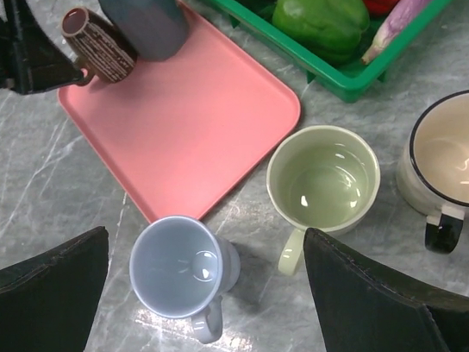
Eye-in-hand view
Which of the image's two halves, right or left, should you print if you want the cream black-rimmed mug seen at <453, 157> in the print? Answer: right
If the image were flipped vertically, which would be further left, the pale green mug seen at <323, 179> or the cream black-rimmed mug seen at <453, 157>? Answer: the pale green mug
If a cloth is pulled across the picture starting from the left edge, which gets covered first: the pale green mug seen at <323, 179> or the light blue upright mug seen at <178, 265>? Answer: the light blue upright mug
